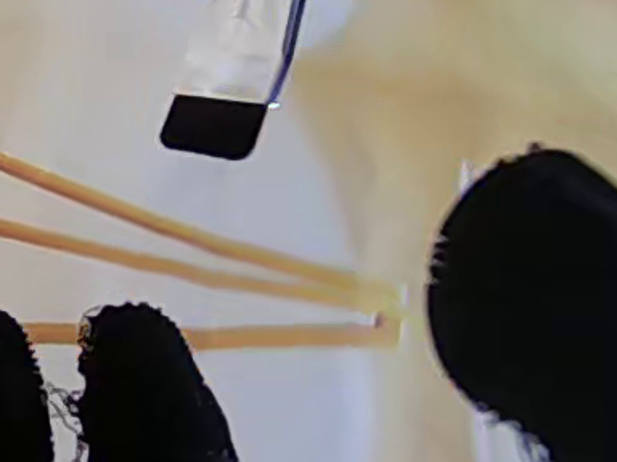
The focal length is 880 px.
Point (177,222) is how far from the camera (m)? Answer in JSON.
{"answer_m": 0.517}
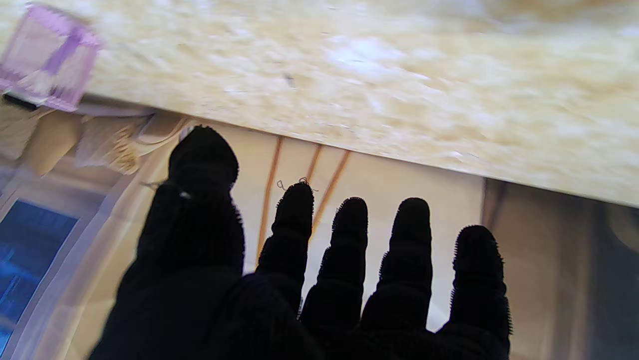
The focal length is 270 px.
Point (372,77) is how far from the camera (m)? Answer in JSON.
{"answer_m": 0.265}
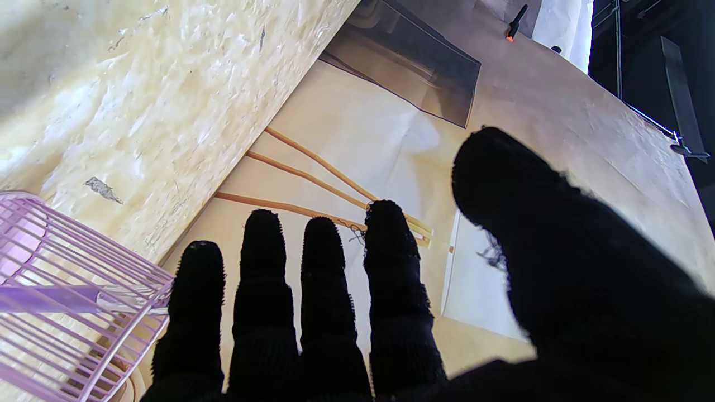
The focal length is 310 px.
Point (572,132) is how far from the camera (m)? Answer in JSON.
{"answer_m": 0.813}
